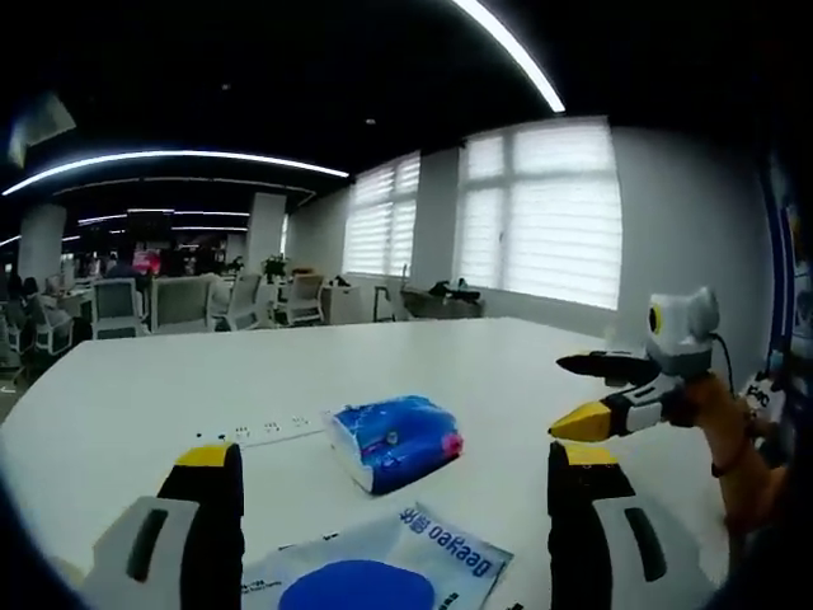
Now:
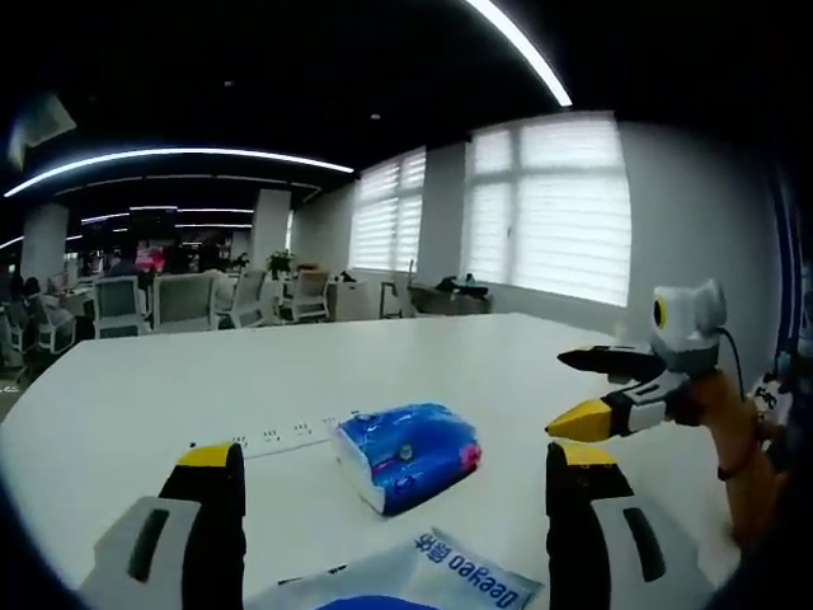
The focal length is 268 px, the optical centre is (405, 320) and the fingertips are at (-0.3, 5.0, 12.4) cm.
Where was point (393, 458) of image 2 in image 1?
[381, 441]
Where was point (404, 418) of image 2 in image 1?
[391, 408]
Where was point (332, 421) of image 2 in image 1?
[327, 413]
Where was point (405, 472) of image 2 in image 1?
[391, 455]
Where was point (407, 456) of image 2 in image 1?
[393, 441]
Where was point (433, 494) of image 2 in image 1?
[419, 477]
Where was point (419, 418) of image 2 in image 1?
[403, 408]
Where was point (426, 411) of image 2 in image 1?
[410, 402]
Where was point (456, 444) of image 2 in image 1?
[437, 431]
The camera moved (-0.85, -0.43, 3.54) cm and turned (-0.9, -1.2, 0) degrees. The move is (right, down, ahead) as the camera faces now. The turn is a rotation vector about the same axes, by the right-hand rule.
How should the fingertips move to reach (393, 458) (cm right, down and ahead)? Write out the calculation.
Same point in image 1: (381, 441)
Lens distortion: too large to triangulate
Estimated depth ≈ 21.6 cm
Right of the camera ≈ -1.0 cm
Down from the camera ≈ 12.2 cm
Offset = (right, down, depth) − fingertips = (-1.0, 12.2, 21.6) − (-0.3, 5.0, 12.4) = (-0.7, 7.2, 9.2) cm
Between the fingers? no
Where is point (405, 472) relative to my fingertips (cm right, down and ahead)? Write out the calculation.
Same point in image 1: (391, 455)
Lens distortion: too large to triangulate
Estimated depth ≈ 20.9 cm
Right of the camera ≈ 0.1 cm
Down from the camera ≈ 13.3 cm
Offset = (right, down, depth) − fingertips = (0.1, 13.3, 20.9) − (-0.3, 5.0, 12.4) = (0.4, 8.3, 8.5) cm
Between the fingers? no
